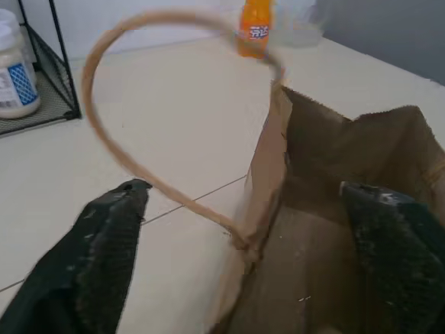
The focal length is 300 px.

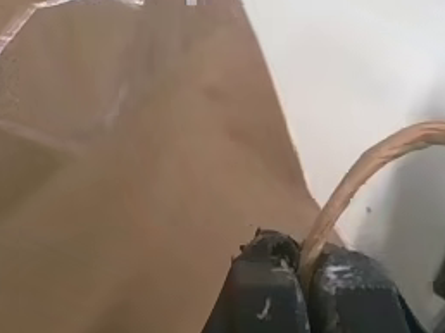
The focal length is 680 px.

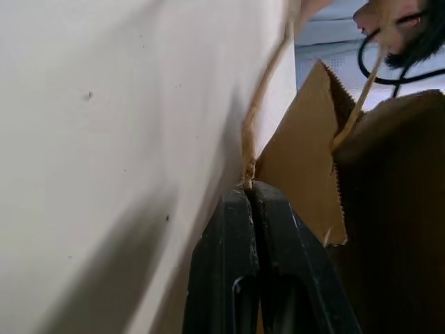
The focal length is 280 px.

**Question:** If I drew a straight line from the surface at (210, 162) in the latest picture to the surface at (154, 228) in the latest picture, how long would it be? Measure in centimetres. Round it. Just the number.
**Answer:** 5

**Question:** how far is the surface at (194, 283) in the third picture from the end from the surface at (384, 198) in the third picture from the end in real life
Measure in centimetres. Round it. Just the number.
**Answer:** 18

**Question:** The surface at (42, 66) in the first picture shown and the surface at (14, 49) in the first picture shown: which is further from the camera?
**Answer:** surface at (42, 66) in the first picture shown

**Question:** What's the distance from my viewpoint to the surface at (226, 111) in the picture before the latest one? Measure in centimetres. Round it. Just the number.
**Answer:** 25

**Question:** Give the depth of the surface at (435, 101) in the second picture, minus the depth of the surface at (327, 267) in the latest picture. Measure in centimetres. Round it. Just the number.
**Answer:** 33

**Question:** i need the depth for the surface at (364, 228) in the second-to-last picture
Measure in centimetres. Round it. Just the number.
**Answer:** 27

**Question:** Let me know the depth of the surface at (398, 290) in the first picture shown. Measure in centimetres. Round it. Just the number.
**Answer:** 7

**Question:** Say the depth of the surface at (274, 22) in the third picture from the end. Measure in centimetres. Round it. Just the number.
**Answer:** 65

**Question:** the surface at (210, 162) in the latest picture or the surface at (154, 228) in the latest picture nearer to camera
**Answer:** surface at (154, 228) in the latest picture

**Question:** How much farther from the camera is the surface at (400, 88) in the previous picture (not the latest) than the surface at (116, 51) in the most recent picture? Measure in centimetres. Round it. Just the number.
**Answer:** 30

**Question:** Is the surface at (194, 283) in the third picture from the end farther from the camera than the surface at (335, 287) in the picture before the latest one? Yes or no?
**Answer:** Yes.

